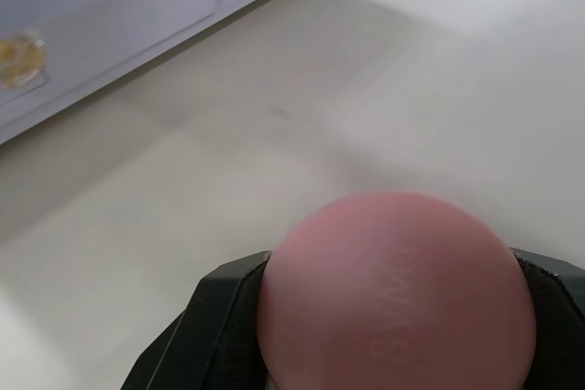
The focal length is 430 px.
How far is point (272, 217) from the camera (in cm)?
12.4
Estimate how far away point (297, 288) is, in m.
0.079
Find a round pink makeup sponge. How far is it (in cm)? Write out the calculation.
Location: (397, 331)
Opposite edges: (258, 326), (534, 326)
Size in pixels = 534 - 258 = 276 px
Actual size ≈ 5.0 cm
Distance from the camera = focal length × actual size / size in pixels = 430 × 5.0 / 276 = 7.8 cm
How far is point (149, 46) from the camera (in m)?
0.144
